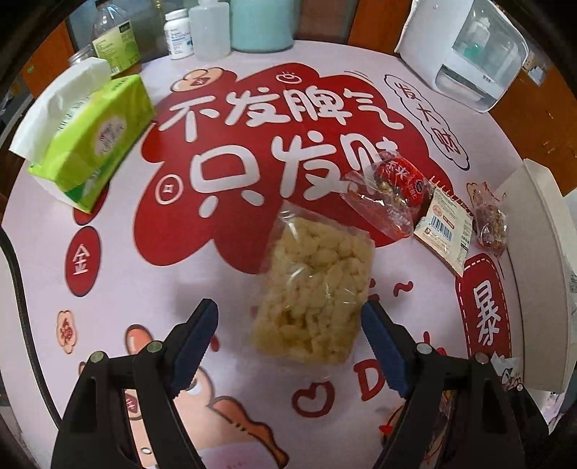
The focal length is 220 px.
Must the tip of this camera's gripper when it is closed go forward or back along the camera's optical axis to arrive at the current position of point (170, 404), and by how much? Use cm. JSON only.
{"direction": "back", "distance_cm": 8.5}

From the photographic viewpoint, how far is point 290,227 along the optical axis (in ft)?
0.425

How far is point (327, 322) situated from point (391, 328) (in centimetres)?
3.6

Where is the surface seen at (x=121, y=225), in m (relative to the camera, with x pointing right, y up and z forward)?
(-0.139, 0.016, 0.149)

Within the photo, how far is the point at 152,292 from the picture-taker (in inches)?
5.33

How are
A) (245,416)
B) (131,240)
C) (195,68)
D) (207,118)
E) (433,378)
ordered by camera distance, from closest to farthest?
(433,378) < (245,416) < (131,240) < (207,118) < (195,68)

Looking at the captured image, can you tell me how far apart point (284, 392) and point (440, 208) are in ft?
0.639

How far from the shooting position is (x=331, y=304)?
11.5 centimetres

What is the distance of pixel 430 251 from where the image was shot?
167 mm

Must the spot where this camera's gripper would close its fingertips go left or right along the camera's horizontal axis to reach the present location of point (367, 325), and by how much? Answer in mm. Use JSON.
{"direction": "right", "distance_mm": 42}

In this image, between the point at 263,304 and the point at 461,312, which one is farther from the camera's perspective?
the point at 461,312

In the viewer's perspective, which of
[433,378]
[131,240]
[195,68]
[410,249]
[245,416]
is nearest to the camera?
[433,378]

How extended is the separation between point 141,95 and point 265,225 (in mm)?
190

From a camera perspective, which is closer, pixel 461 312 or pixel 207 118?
pixel 461 312

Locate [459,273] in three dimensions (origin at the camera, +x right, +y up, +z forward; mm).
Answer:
(155, -26, 154)

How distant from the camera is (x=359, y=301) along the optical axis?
11.7 cm

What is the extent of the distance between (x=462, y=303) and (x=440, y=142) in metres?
0.214

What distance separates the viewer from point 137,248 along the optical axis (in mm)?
144

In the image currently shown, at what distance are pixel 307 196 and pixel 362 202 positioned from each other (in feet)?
0.145

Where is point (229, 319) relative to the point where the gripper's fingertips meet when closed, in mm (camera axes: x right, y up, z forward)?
(-37, -14, 5)

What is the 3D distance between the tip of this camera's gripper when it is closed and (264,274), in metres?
0.028

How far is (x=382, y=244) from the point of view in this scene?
0.164 metres

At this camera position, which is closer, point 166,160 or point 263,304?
point 263,304

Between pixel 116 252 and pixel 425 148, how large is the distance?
340 mm

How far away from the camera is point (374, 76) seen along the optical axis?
0.889ft

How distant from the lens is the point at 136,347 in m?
0.120

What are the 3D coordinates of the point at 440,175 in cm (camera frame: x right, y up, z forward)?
(17.9, 8.1, 20.3)
